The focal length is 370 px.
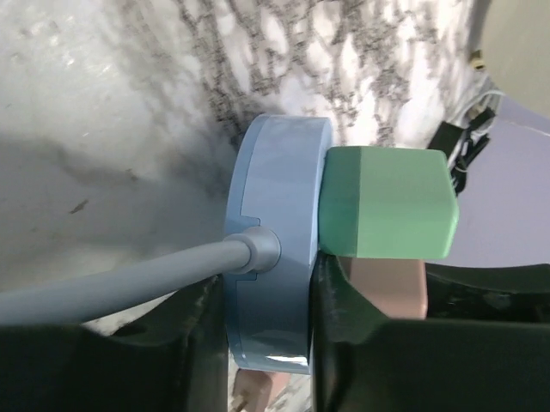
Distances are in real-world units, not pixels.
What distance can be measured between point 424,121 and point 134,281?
39.5 cm

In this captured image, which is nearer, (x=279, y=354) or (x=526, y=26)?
(x=279, y=354)

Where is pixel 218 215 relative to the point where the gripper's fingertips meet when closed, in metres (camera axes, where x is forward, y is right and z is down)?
(0.031, -0.027, -0.016)

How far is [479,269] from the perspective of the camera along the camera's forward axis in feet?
0.67

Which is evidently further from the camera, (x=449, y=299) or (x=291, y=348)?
(x=449, y=299)

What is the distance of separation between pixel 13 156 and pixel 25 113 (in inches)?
0.46

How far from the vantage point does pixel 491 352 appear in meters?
0.03

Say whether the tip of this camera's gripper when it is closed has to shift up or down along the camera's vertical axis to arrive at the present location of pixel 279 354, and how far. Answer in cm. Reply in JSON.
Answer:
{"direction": "down", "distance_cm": 2.9}

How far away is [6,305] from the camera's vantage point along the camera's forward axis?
0.07 meters

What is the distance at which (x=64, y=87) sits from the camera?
0.328 ft

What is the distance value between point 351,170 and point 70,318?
94 mm

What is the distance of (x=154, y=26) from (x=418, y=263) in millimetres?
137

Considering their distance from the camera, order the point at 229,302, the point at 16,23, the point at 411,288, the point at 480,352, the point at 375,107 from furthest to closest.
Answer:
the point at 375,107 > the point at 411,288 > the point at 229,302 > the point at 16,23 > the point at 480,352

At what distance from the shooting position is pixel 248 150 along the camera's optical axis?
128 mm

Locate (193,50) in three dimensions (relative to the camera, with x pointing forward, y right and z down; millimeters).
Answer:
(127, -27, -52)

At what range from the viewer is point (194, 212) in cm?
16.4

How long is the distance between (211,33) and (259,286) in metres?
0.09

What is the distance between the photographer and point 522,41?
353 mm

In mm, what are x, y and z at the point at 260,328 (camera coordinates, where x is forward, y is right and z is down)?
(121, -5, 40)

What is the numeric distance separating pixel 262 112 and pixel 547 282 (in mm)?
176

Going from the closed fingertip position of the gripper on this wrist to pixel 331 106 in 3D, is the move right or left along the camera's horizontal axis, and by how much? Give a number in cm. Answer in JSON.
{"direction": "right", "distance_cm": 3.3}

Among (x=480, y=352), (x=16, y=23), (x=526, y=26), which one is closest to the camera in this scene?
(x=480, y=352)

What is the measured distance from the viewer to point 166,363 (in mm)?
55

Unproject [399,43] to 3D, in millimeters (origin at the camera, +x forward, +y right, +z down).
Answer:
(258, 88, -115)

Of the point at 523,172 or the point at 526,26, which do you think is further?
the point at 523,172

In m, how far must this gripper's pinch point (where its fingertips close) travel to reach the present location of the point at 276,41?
0.09

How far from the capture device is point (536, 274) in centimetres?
19.8
